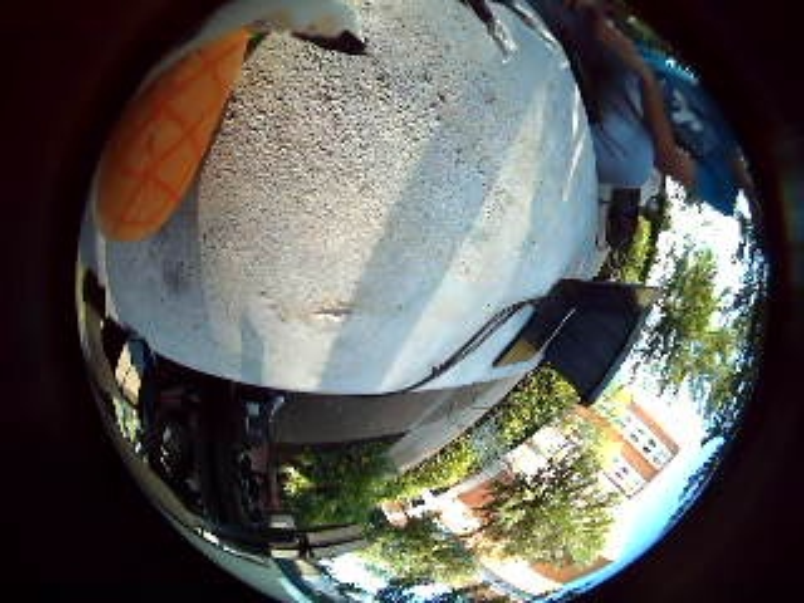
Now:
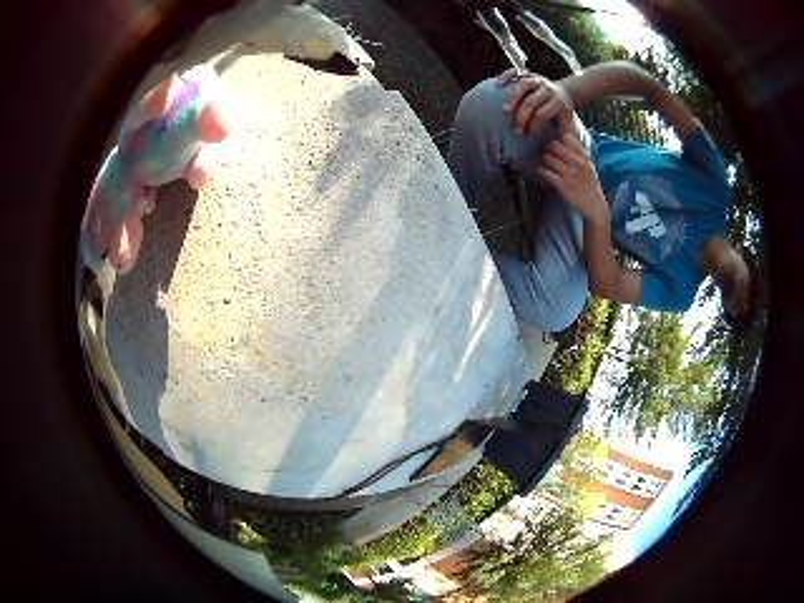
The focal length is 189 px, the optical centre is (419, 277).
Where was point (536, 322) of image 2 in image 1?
[614, 178]
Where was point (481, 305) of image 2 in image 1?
[578, 118]
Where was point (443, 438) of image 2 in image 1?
[539, 298]
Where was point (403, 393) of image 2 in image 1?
[532, 170]
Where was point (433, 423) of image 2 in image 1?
[541, 259]
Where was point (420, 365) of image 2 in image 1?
[546, 141]
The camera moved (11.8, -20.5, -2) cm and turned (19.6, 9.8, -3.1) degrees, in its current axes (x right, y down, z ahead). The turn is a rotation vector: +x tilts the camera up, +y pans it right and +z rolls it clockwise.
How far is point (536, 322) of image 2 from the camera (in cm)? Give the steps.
In image 1: (614, 178)
Lens distortion: too large to triangulate
Depth: about 39.9 cm
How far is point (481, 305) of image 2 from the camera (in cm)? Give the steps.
In image 1: (578, 118)
Lens distortion: too large to triangulate
Depth: about 30.8 cm
